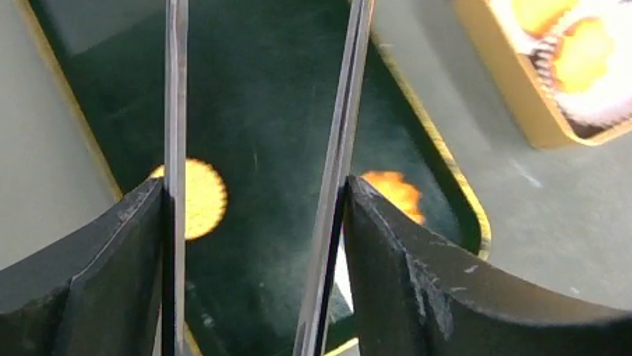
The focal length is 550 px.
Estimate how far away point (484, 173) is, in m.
0.333
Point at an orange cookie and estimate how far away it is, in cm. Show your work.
Location: (586, 46)
Edge pixels: (568, 92), (598, 18)
Span in the image = √((598 - 568)² + (92 - 18)²) = 80 px
Physical span ≈ 4.6 cm
Depth = focal length × physical span / span in the image = 550 × 4.6 / 80 = 31.6 cm
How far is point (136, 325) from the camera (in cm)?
11.0
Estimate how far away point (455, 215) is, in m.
0.325
